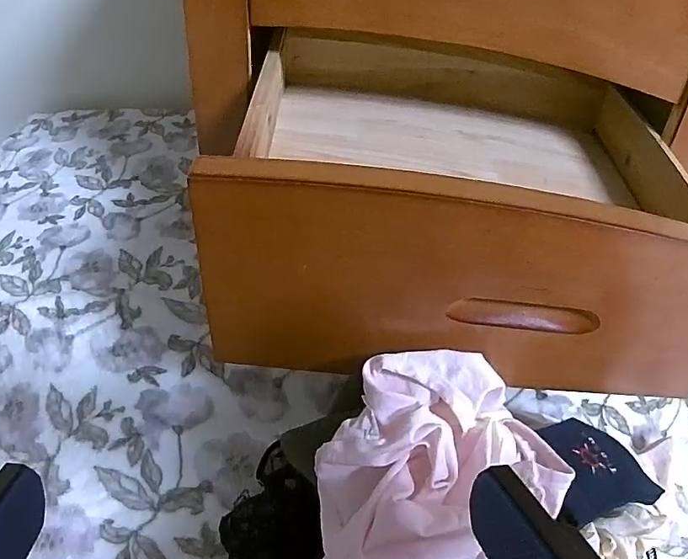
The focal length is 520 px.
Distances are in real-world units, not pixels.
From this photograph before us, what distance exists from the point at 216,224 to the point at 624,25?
0.36 meters

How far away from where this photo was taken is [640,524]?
10.47 inches

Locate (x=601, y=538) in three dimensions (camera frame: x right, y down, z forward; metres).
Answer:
(0.167, 0.152, 0.263)

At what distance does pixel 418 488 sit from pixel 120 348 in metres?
0.33

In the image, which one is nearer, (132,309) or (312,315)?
(312,315)

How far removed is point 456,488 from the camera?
267 mm

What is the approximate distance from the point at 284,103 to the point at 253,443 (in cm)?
30.5

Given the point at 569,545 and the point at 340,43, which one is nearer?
the point at 569,545

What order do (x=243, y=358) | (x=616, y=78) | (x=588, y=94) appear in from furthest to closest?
(x=588, y=94) → (x=616, y=78) → (x=243, y=358)

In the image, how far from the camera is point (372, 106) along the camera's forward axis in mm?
474

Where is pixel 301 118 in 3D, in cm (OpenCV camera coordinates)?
(-3.4, -14.3, 44.1)

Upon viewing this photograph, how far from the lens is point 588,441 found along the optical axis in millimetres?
325

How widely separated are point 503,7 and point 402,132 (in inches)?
5.73

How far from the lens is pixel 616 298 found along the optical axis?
27.5cm

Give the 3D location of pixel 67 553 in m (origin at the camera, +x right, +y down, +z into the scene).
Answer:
(-0.212, 0.217, 0.323)

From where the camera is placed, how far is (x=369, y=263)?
0.26 m

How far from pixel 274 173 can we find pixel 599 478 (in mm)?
279

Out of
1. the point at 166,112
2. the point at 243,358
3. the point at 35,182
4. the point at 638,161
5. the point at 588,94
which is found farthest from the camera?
the point at 166,112

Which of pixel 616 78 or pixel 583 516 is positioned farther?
pixel 616 78

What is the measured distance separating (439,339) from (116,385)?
0.30 meters

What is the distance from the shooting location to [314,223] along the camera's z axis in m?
0.24

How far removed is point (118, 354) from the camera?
45.9cm

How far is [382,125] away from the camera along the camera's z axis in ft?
1.46
